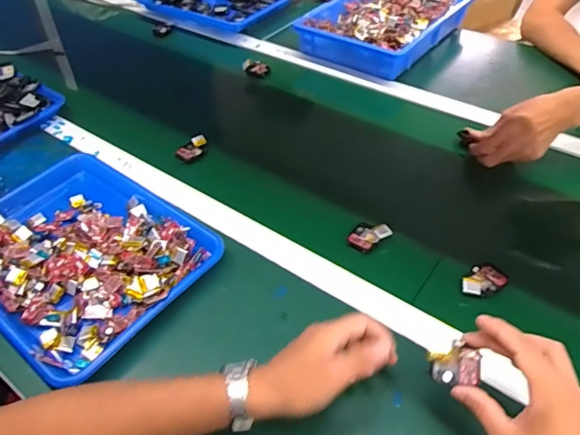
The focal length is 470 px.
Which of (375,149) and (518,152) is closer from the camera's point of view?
(518,152)

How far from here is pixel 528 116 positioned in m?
0.668

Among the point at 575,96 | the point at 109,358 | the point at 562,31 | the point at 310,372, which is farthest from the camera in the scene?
the point at 562,31

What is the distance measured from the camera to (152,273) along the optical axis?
551 millimetres

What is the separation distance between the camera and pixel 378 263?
1.951 ft

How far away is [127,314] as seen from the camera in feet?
1.771

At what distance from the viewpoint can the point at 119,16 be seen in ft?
4.333

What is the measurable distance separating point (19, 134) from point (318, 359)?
2.149ft

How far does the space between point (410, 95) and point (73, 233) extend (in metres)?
0.644

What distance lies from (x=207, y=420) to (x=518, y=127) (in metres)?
0.555

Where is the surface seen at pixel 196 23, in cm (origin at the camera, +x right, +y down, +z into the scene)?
(-21.1, -43.5, 104.5)

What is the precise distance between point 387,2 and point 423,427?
34.24 inches

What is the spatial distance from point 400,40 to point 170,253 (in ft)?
1.919

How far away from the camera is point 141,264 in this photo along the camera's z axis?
0.552 meters

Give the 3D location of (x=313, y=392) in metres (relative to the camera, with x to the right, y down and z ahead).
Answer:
(0.020, 0.148, 0.396)

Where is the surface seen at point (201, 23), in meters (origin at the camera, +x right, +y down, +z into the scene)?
(-0.198, -0.436, 1.043)

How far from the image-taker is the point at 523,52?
38.21 inches

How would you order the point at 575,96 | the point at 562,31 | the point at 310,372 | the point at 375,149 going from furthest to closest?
the point at 375,149, the point at 562,31, the point at 575,96, the point at 310,372

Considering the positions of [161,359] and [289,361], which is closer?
[289,361]

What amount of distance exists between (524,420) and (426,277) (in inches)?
9.28

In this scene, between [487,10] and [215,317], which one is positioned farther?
[487,10]

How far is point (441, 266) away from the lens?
0.590 meters

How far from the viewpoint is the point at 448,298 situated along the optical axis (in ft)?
1.826
